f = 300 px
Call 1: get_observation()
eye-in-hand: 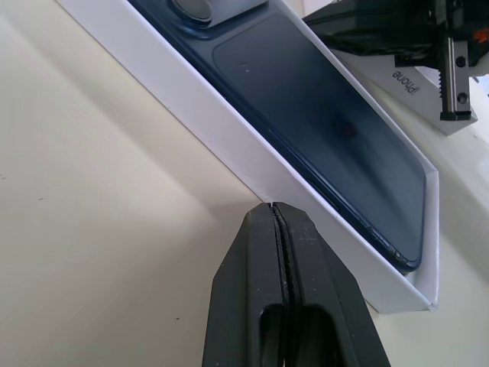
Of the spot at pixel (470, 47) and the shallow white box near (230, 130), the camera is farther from the spot at pixel (470, 47).
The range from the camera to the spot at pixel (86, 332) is 7.1 cm.
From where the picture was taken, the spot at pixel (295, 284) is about 6.2 cm away.
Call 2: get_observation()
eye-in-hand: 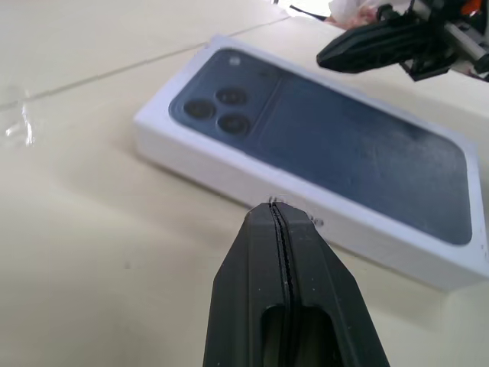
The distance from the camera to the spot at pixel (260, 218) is 8.2 cm.
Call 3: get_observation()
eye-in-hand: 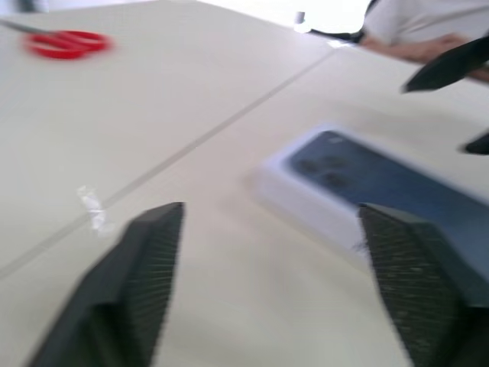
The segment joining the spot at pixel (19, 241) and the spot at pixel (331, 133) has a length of 21.0 cm.
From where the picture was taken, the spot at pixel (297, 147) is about 20.7 cm away.
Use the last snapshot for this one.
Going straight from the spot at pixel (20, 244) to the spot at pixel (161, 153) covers 10.7 cm.
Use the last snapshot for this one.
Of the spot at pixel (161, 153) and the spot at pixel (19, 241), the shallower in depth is the spot at pixel (19, 241).
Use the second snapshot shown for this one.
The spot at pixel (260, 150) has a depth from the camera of 13.5 cm.
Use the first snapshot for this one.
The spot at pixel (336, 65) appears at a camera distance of 16.7 cm.
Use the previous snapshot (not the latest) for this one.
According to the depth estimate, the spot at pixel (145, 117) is 13.7 cm from the camera.
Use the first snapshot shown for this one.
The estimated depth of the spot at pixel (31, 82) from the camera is 9.0 cm.
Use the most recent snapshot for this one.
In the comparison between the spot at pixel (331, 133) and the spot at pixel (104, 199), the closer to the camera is the spot at pixel (104, 199).
